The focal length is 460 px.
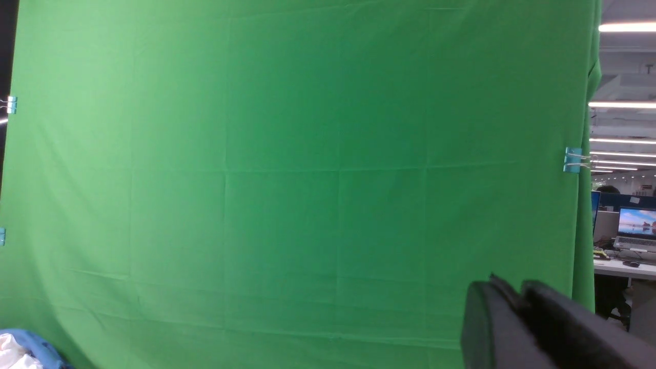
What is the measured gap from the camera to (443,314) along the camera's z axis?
0.64 metres

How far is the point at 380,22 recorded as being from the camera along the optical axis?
2.200 ft

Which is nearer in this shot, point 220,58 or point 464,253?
point 464,253

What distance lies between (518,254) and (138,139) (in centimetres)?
62.5

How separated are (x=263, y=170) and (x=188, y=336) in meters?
0.30

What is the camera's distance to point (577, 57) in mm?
602

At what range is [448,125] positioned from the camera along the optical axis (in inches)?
25.35

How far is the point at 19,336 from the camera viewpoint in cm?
79.1

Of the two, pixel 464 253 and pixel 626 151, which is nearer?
pixel 464 253

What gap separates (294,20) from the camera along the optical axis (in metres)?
0.71

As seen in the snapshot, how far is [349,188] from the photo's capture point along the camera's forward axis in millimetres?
682

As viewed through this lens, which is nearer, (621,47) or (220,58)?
(220,58)

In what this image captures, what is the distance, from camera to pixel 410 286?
65.7 centimetres

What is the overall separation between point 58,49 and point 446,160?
71.3 cm

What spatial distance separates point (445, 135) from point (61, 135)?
670 millimetres

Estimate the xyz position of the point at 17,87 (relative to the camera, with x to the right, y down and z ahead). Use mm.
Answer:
(-596, -196, 867)

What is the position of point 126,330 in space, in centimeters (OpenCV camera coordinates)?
(-35.8, 23.3, 79.1)

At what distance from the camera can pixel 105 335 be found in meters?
0.80

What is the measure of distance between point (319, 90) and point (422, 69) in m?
0.15

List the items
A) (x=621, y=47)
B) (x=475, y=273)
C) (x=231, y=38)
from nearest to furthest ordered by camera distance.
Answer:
(x=475, y=273) → (x=231, y=38) → (x=621, y=47)

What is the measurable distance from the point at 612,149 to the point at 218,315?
13.333 feet

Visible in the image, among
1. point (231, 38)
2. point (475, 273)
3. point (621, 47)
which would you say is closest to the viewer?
point (475, 273)

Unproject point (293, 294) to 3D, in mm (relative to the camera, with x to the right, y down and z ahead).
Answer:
(-67, 155, 705)
